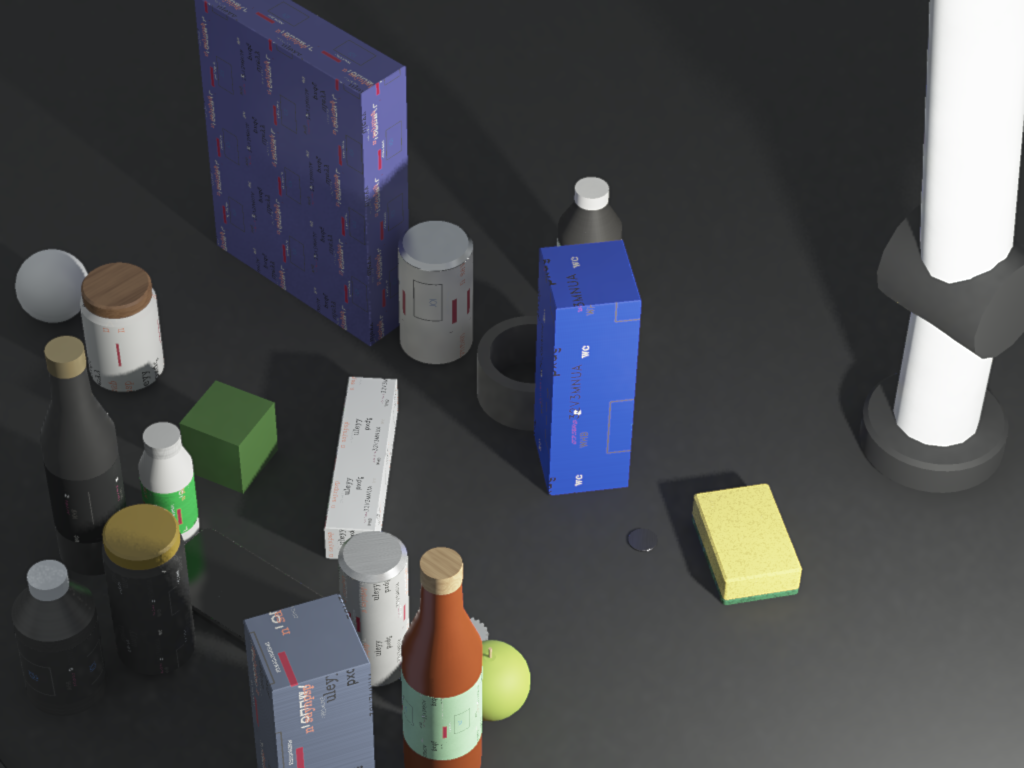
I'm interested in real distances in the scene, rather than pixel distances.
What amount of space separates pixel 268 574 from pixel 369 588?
18.5 centimetres

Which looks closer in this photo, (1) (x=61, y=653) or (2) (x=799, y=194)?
(1) (x=61, y=653)

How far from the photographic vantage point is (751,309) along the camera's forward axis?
224.3cm

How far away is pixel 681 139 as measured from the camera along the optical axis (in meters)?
2.422

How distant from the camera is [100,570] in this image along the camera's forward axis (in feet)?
6.544

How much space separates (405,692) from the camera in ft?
5.869

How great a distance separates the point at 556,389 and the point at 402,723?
30.3 cm

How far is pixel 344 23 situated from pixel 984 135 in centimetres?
93.7

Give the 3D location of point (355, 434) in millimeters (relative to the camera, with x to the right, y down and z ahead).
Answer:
(-134, 43, 2065)

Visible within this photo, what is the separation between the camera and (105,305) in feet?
6.820

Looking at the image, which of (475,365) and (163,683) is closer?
(163,683)

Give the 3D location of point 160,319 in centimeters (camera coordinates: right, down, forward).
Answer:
(-32.4, -6.0, 222.1)

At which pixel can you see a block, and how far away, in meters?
[230, 436], 2.033 meters

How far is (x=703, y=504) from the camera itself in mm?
2023

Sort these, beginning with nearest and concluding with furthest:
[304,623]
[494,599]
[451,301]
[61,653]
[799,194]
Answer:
[304,623]
[61,653]
[494,599]
[451,301]
[799,194]

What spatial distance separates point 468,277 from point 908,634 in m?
0.497

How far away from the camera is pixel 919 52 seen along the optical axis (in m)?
2.532

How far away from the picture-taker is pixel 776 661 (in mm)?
1944
